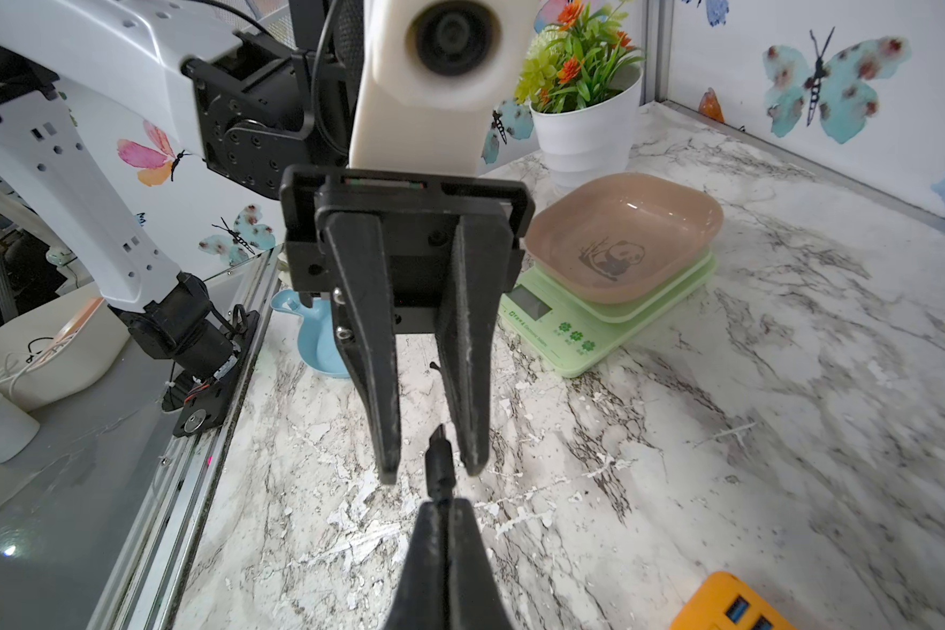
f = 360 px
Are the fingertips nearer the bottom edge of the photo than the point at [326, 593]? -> no
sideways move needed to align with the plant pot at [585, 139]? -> right 17.2 centimeters
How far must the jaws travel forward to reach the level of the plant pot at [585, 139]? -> 40.2 centimeters
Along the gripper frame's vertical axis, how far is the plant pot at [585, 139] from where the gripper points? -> up 7.5 centimeters
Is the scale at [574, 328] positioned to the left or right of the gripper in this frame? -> right
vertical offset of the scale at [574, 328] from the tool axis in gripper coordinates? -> down 6.7 centimeters
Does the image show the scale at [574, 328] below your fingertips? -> no
